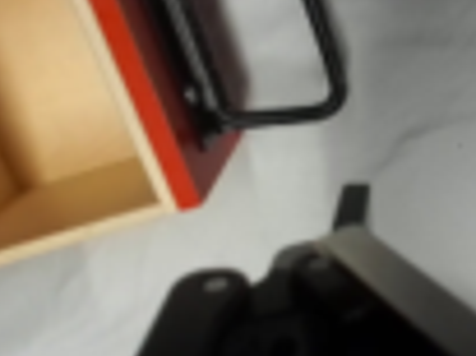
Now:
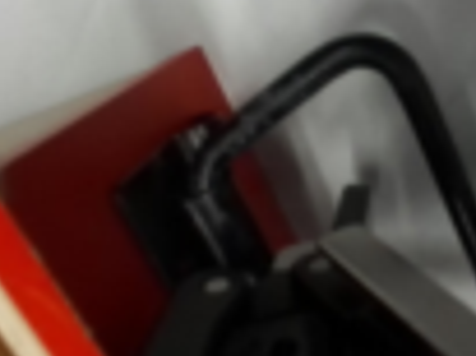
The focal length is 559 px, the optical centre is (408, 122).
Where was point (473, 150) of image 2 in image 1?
out of view
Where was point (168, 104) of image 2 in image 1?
out of view
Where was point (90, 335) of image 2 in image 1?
out of view
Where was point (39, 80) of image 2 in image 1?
out of view
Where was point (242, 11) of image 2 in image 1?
out of view
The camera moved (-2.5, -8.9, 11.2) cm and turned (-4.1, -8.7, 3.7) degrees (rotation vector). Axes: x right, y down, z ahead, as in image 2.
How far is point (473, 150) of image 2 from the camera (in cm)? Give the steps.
In image 1: out of view, so can't triangulate
Depth by eye ≈ 16.2 cm
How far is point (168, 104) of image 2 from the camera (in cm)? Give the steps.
In image 1: out of view, so can't triangulate
Depth by eye ≈ 13.3 cm
